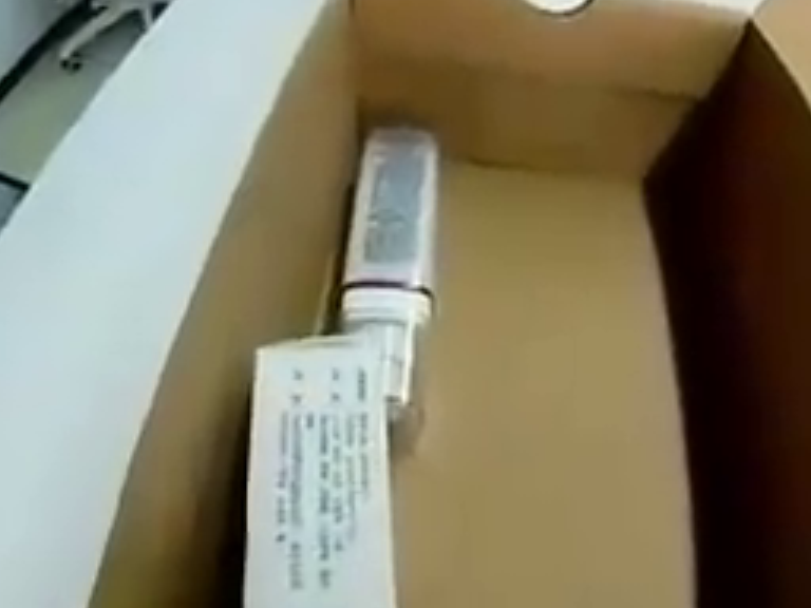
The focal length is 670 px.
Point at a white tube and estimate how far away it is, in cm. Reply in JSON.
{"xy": [388, 264], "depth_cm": 20.5}
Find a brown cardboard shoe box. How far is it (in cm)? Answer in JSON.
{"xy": [723, 451], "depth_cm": 18.9}
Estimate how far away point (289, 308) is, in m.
0.180
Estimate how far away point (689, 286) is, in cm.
23.3
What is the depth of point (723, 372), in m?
0.202
